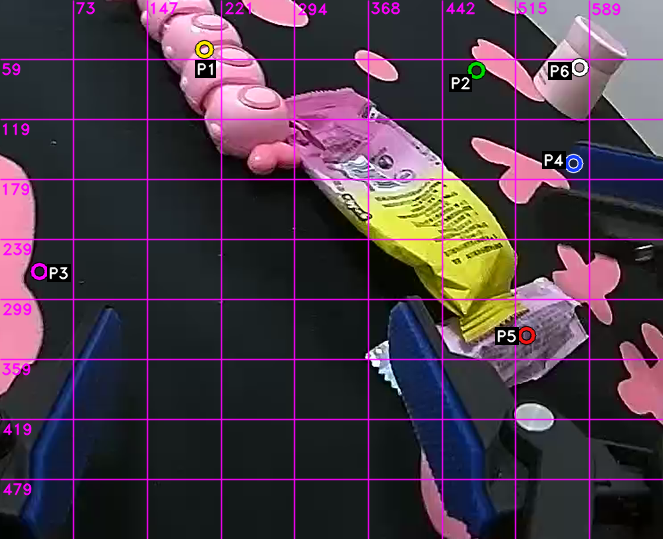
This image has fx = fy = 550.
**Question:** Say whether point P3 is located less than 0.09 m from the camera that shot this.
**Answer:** no

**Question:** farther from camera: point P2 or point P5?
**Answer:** point P2

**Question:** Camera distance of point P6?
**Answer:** roughly 0.359 m

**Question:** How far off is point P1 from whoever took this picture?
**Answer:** roughly 0.199 m

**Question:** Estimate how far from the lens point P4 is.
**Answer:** roughly 0.202 m

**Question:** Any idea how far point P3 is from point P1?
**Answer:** roughly 0.112 m

